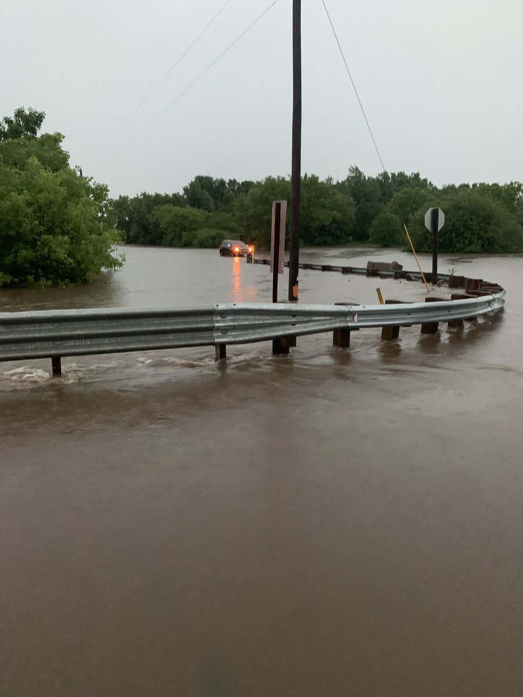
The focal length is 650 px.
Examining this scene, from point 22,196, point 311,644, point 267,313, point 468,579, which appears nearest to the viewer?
point 311,644

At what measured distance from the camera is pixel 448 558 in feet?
11.4

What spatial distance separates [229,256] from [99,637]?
56218mm

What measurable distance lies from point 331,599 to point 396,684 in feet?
1.97

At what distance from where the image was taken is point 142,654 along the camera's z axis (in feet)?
8.80

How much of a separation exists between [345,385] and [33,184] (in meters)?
19.7

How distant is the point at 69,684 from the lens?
2508 mm

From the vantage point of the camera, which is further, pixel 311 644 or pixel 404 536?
pixel 404 536

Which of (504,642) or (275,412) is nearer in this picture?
(504,642)

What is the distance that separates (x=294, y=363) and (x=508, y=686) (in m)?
6.34

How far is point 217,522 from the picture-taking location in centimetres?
388

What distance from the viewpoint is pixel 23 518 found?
3.92 m

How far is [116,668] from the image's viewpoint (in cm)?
260

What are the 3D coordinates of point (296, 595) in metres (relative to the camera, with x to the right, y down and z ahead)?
(0.17, 1.18, 3.11)

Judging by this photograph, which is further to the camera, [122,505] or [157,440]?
[157,440]

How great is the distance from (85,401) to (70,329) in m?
0.96

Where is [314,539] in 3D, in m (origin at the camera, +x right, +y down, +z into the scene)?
(0.30, 1.08, 3.68)

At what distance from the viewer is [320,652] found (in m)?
2.70

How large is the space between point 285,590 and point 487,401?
14.0ft

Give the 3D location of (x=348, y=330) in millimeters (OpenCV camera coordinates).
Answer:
(1328, -269, 9883)

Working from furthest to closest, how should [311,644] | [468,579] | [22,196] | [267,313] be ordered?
[22,196] > [267,313] > [468,579] > [311,644]

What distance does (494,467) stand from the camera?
4789mm

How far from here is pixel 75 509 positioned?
4.07m
